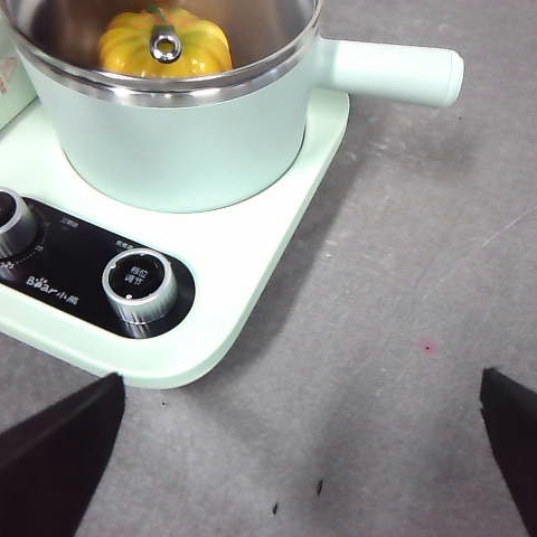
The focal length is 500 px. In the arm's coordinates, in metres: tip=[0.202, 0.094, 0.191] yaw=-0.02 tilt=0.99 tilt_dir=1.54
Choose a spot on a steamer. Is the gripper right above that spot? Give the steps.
Steamer: at (184, 147)
Spot straight below the gripper: (295, 516)
Offset right in the picture ≈ -0.060 m
Offset up in the picture ≈ 0.147 m
Picture right, in the arm's axes = (cos(yaw), sin(yaw)) = (cos(-0.02), sin(-0.02)) = (1.000, -0.020)
Picture up, in the arm's axes = (-sin(yaw), cos(yaw)) = (0.020, 1.000)
Move = offset right * picture right + offset up * picture up = -0.060 * (1.000, -0.020) + 0.147 * (0.020, 1.000) = (-0.057, 0.148) m
New position = tip + move = (0.202, 0.094) + (-0.057, 0.148) = (0.145, 0.242) m
Distance to move = sqrt((-0.057)^2 + 0.148^2) = 0.159 m
Lined up (within 0.02 m)? 0.159 >= 0.02, so no
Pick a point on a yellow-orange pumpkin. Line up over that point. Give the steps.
Yellow-orange pumpkin: at (128, 50)
Spot straight below the gripper: (295, 516)
Offset right in the picture ≈ -0.099 m
Offset up in the picture ≈ 0.216 m
Picture right, in the arm's axes = (cos(yaw), sin(yaw)) = (cos(-0.02), sin(-0.02)) = (1.000, -0.020)
Picture up, in the arm's axes = (-sin(yaw), cos(yaw)) = (0.020, 1.000)
Move = offset right * picture right + offset up * picture up = -0.099 * (1.000, -0.020) + 0.216 * (0.020, 1.000) = (-0.095, 0.218) m
New position = tip + move = (0.202, 0.094) + (-0.095, 0.218) = (0.107, 0.312) m
Distance to move = sqrt((-0.095)^2 + 0.218^2) = 0.238 m
Lined up to begin with (within 0.02 m)? 0.238 >= 0.02, so no
